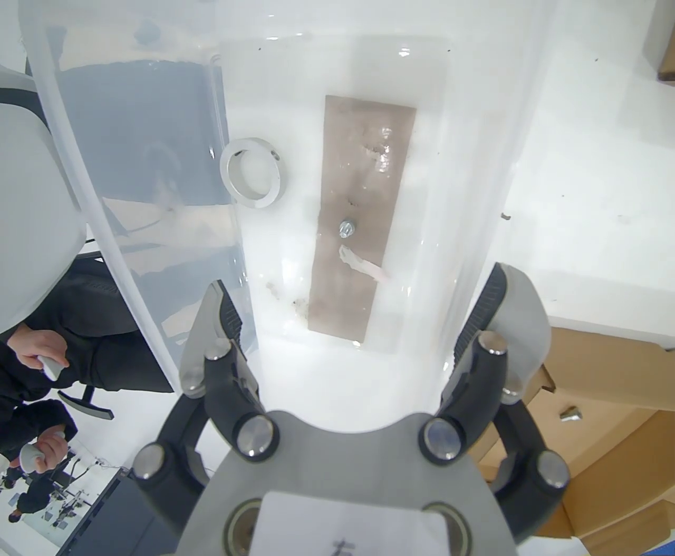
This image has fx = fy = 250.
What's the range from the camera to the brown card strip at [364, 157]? 17.5 centimetres.
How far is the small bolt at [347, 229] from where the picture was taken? 20.4 centimetres.
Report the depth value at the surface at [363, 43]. 14.1 centimetres.
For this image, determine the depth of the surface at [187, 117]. 16.2 centimetres.
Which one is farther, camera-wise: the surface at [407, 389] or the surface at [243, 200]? The surface at [407, 389].
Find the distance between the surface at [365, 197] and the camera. 18.9 centimetres.
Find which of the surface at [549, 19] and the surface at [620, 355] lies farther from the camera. The surface at [620, 355].
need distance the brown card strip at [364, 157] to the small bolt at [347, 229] 5.6 centimetres.
